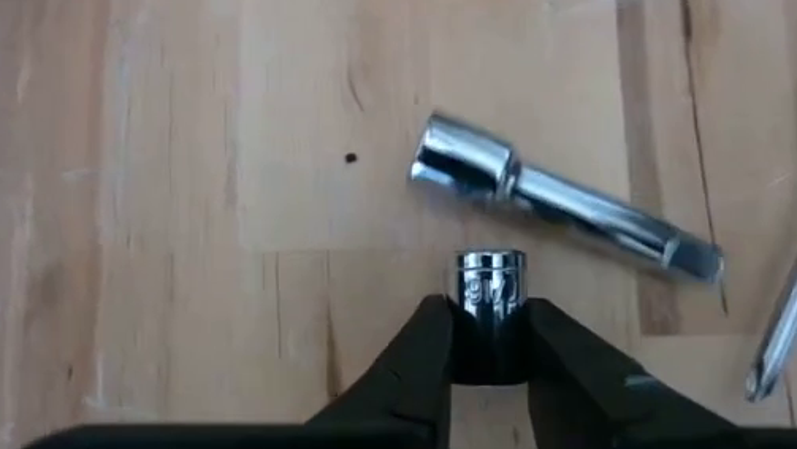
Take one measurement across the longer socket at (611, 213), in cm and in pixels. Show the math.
Real span ~ 6.7 cm
Edges: (420, 144), (720, 253)
Apparent span = sqrt((720 - 420)**2 + (253 - 144)**2) = 319 px
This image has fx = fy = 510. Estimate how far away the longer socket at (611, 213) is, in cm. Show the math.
Distance from the camera = focal length * real span / apparent span = 510 * 6.7 / 319 = 10.7 cm
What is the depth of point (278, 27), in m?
0.119
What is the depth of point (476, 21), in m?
0.122
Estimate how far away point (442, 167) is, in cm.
10.3
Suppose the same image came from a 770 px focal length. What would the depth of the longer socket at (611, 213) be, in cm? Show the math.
Distance from the camera = focal length * real span / apparent span = 770 * 6.7 / 319 = 16.2 cm
